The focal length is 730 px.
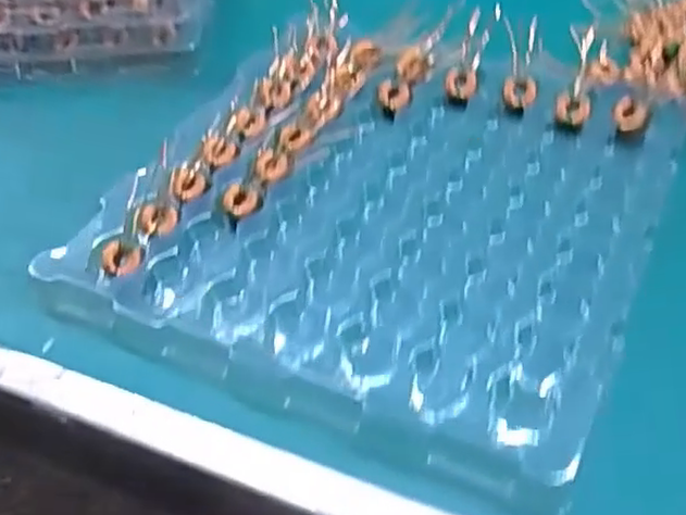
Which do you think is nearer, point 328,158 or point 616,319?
point 616,319

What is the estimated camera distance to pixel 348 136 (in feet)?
1.480

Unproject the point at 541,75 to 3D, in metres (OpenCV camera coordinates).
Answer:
(0.131, -0.120, 0.478)

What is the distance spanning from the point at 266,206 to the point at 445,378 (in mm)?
145

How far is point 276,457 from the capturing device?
1.073 ft

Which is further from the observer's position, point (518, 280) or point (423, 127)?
point (423, 127)

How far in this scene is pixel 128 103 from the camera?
0.512m

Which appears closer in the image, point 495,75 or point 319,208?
point 319,208

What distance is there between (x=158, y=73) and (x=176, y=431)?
0.963 ft

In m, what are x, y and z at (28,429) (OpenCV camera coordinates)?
(-0.159, 0.087, 0.376)

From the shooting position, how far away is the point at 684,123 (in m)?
0.437

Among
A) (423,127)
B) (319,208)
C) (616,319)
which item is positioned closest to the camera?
(616,319)

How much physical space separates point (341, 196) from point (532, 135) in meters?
0.124

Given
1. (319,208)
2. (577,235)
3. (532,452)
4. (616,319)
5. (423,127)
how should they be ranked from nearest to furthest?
1. (532,452)
2. (616,319)
3. (577,235)
4. (319,208)
5. (423,127)

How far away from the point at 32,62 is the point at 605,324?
1.448 ft

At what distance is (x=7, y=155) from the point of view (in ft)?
1.631

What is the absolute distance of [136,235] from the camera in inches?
15.79

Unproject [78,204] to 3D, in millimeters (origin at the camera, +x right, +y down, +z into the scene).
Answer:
(-154, -31, 430)

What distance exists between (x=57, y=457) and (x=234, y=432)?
11.1 cm

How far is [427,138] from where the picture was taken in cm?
46.3

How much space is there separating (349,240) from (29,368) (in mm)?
174

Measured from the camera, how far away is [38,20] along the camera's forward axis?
0.530m

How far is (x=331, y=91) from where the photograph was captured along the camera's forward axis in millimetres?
470
